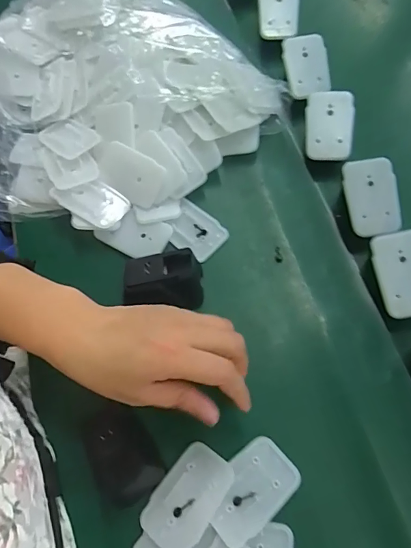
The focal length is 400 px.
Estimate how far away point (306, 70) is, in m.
0.42
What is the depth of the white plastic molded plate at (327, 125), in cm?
39.5
